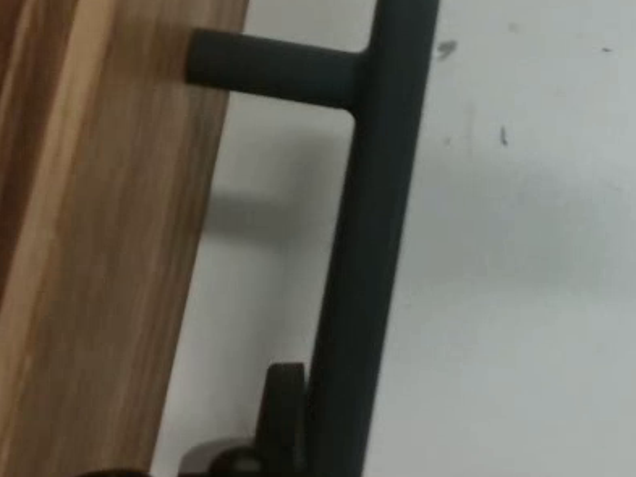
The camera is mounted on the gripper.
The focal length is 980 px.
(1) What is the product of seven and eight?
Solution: The product of seven and eight is fifty-six.
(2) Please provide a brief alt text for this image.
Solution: A close view of a dark bar-shaped handle attached to a piece of brown wood, set against a pale surface.
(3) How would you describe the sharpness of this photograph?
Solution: The photograph is somewhat soft and slightly blurred.
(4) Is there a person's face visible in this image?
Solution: No, there is no face visible in the image.
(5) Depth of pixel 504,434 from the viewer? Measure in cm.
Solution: 27.5 cm
